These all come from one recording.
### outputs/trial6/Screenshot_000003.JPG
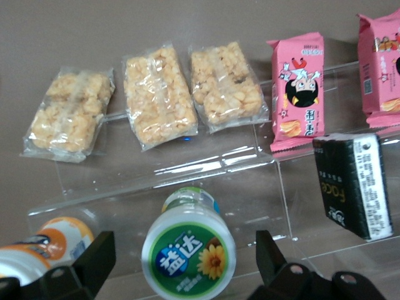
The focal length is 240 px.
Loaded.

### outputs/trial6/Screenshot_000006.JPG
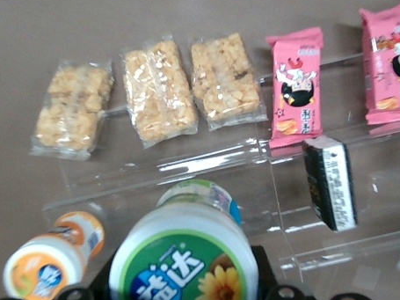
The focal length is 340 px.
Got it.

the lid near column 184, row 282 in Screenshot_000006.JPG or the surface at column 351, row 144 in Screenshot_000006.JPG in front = the lid near column 184, row 282 in Screenshot_000006.JPG
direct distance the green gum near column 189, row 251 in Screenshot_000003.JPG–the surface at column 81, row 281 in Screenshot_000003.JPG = 2.2 inches
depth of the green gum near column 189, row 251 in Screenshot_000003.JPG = 5.4 inches
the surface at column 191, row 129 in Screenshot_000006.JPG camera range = 14.2 inches
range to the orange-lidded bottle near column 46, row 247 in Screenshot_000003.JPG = 6.4 inches
